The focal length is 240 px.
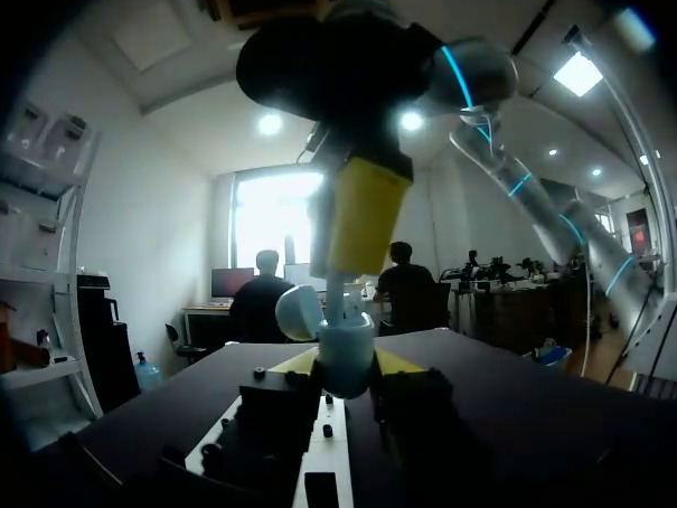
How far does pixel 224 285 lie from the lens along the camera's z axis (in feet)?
8.071

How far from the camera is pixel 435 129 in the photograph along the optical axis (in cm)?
224.8

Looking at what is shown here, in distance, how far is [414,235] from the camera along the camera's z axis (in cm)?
290.4

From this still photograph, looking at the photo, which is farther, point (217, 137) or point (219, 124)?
point (217, 137)

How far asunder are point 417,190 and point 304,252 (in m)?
1.698

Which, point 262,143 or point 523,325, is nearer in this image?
point 523,325

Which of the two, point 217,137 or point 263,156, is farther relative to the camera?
point 263,156

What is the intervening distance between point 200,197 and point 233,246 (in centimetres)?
77.3

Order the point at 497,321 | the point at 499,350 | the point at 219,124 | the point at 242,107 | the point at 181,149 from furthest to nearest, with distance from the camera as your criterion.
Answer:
the point at 181,149
the point at 219,124
the point at 242,107
the point at 497,321
the point at 499,350

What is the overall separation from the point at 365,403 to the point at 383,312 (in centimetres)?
189.5

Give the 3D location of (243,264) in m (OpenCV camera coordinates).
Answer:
(-1.193, 0.127, 2.785)

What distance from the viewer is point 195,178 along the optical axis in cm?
237.3

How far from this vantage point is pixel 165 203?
1.849 metres

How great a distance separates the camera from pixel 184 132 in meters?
1.793

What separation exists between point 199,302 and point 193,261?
493mm

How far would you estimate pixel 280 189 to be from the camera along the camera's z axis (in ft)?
9.445

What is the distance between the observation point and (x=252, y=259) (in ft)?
9.165

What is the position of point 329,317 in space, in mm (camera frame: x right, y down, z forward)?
(-4, 28, 103)

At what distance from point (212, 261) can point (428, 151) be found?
10.326ft

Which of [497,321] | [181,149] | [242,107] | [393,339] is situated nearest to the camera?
[393,339]

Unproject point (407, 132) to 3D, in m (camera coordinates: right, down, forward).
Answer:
(0.772, -1.380, 2.330)

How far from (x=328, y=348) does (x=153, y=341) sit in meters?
2.295

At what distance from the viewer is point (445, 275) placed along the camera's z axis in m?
2.128
